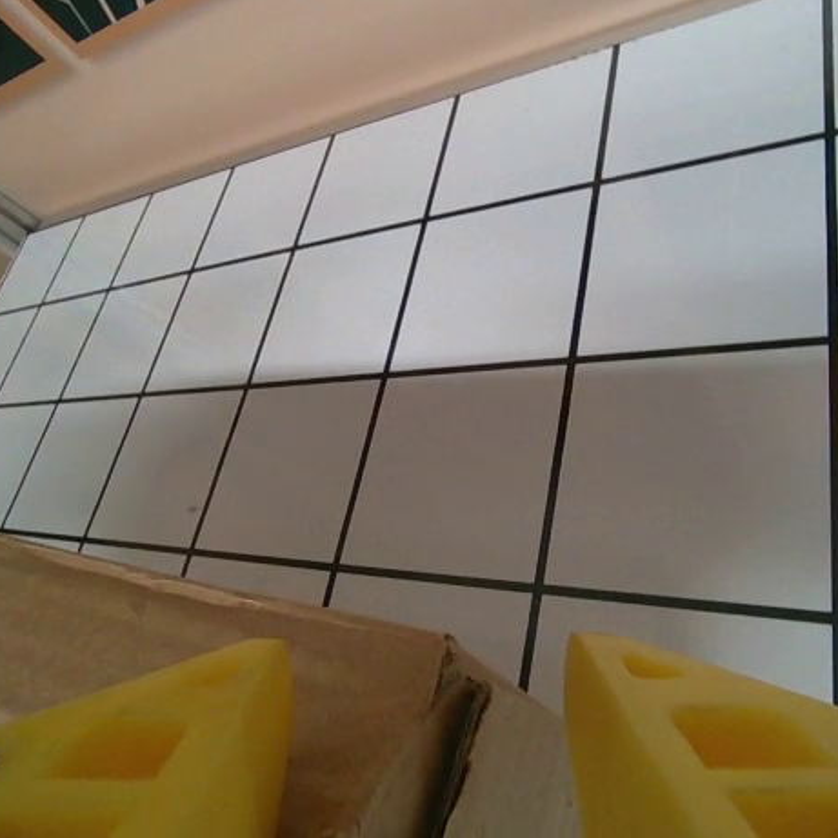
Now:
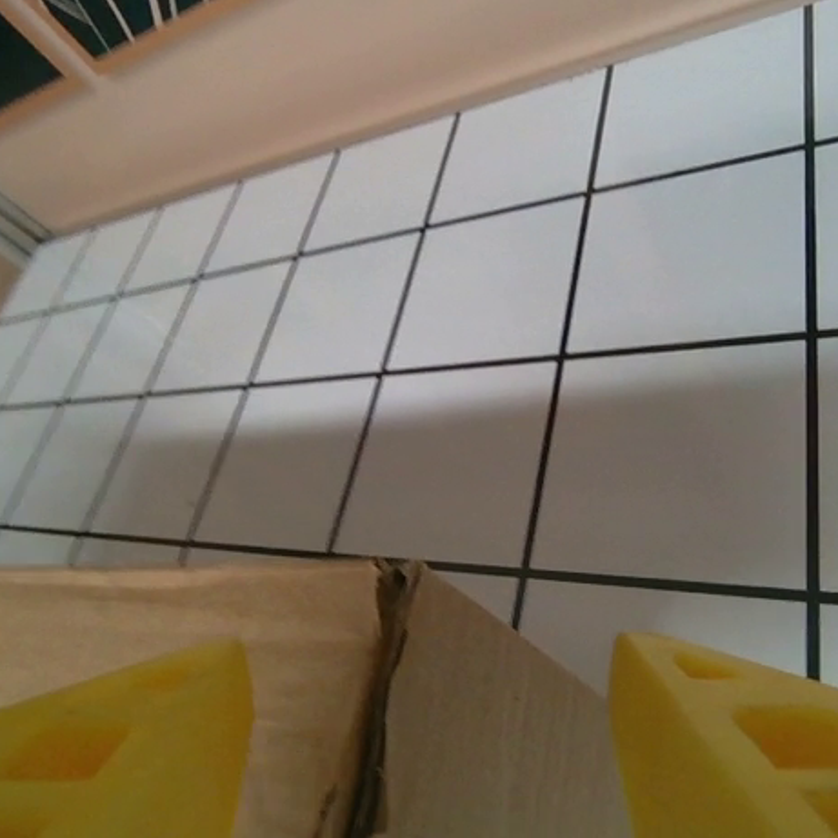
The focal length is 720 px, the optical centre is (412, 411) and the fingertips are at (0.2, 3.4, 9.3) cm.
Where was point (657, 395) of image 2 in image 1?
[673, 401]
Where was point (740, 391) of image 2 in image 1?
[761, 398]
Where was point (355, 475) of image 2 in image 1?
[360, 482]
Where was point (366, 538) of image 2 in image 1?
[374, 550]
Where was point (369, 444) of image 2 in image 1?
[374, 450]
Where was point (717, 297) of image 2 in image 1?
[734, 297]
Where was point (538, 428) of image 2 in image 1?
[550, 435]
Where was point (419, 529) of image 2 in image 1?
[428, 541]
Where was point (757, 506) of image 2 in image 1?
[779, 520]
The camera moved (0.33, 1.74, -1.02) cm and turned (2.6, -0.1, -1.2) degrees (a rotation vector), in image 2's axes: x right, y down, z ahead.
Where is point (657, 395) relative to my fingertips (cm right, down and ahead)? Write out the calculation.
In image 1: (673, 401)
Lens distortion: small
With the camera's turn undone = (673, 401) rotated by (-2.6, 0.1, 1.2) degrees = (674, 439)
Parallax in y = 439 - 395 = 44 px
Pixels from centre = 439 - 411 = 28 px
Depth = (focal length · move down - pixels from centre · move ahead) / parallax = (720 · 1.74 - 28 · (-1.02)) / 44 = (1252.8 - (-28.56)) / 44 = 1281.36 / 44 = 29.1 cm
Right of the camera = (x - centre x) · depth / focal length = (657 - 412) · 29.1 / 720 = 9.9 cm
Down from the camera = (y - centre y) · depth / focal length = (395 - 411) · 29.1 / 720 = -0.6 cm
Offset = (right, down, depth) - fingertips = (9.9, -0.6, 29.1) - (0.2, 3.4, 9.3) = (9.7, -4.0, 19.8) cm
Between the fingers? no
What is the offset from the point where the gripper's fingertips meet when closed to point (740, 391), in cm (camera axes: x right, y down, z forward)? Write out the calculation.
In image 1: (761, 398)
Lens distortion: small
With the camera's turn undone = (761, 398) rotated by (-2.6, 0.1, 1.2) degrees = (763, 438)
Parallax in y = 438 - 391 = 47 px
Pixels from centre = 438 - 411 = 27 px
Depth = (focal length · move down - pixels from centre · move ahead) / parallax = (720 · 1.74 - 27 · (-1.02)) / 47 = (1252.8 - (-27.54)) / 47 = 1280.34 / 47 = 27.2 cm
Right of the camera = (x - centre x) · depth / focal length = (740 - 412) · 27.2 / 720 = 12.4 cm
Down from the camera = (y - centre y) · depth / focal length = (391 - 411) · 27.2 / 720 = -0.8 cm
Offset = (right, down, depth) - fingertips = (12.4, -0.8, 27.2) - (0.2, 3.4, 9.3) = (12.2, -4.2, 17.9) cm
Between the fingers? no
